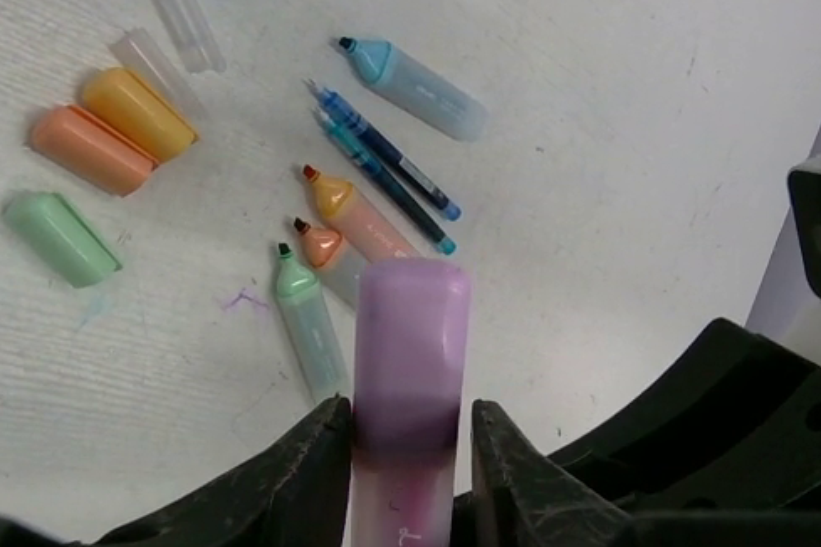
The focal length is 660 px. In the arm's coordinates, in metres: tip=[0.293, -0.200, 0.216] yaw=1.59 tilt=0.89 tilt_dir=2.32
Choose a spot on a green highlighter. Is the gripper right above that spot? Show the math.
Green highlighter: pixel (46, 218)
Where the gripper would land: (410, 412)
Error right in the picture: about -0.029 m
Error up in the picture: about 0.026 m
Picture right, in the arm's axes = (cos(yaw), sin(yaw)) = (cos(1.59), sin(1.59)) = (-0.019, 1.000)
Picture up, in the arm's axes = (-sin(yaw), cos(yaw)) = (-1.000, -0.019)
Move = error right * picture right + error up * picture up = -0.029 * (-0.019, 1.000) + 0.026 * (-1.000, -0.019) = (-0.025, -0.029) m
Goal = tip + move = (0.293, -0.200) + (-0.025, -0.029) = (0.268, -0.229) m
Distance to move = sqrt((-0.025)^2 + (-0.029)^2) = 0.038 m
Lined up (within 0.02 m)? 0.038 >= 0.02, so no
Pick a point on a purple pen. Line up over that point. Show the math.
Purple pen: pixel (415, 299)
Where the gripper would land: (410, 412)
Error right in the picture: about -0.003 m
Error up in the picture: about 0.029 m
Picture right, in the arm's axes = (cos(yaw), sin(yaw)) = (cos(1.59), sin(1.59)) = (-0.019, 1.000)
Picture up, in the arm's axes = (-sin(yaw), cos(yaw)) = (-1.000, -0.019)
Move = error right * picture right + error up * picture up = -0.003 * (-0.019, 1.000) + 0.029 * (-1.000, -0.019) = (-0.029, -0.004) m
Goal = tip + move = (0.293, -0.200) + (-0.029, -0.004) = (0.264, -0.204) m
Distance to move = sqrt((-0.029)^2 + (-0.004)^2) = 0.029 m
Lined up to begin with (within 0.02 m)? 0.029 >= 0.02, so no
